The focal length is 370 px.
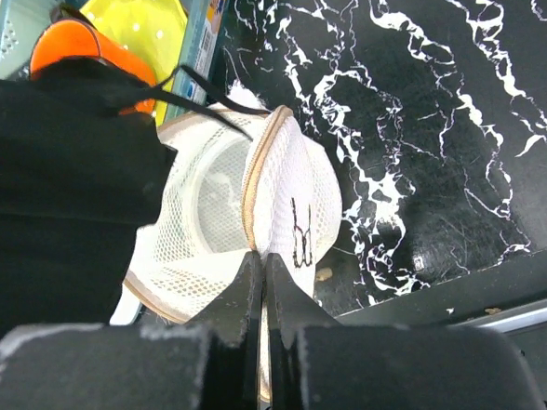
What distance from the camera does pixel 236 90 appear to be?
1.256 feet

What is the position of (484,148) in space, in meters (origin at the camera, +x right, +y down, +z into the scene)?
(0.175, -0.047, 0.305)

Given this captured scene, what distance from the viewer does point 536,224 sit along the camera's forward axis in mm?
291

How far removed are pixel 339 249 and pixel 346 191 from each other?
55 mm

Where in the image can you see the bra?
(49, 173)

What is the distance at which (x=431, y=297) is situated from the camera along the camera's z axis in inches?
12.42

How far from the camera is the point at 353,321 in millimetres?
336

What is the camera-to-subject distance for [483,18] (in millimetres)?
308

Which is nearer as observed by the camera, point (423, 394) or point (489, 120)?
point (423, 394)

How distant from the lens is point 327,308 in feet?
1.13

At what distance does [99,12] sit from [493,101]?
1.365ft

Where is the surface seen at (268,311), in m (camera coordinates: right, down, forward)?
(-0.001, 0.026, 0.089)

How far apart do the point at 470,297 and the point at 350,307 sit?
10.1cm

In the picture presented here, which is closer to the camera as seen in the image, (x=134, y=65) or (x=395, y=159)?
(x=395, y=159)

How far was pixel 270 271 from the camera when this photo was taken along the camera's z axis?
119 mm

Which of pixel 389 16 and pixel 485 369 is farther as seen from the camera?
pixel 389 16

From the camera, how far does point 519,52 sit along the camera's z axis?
298 mm

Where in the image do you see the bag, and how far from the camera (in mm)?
(293, 202), 167 mm

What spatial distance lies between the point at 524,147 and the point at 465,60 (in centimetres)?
8.7
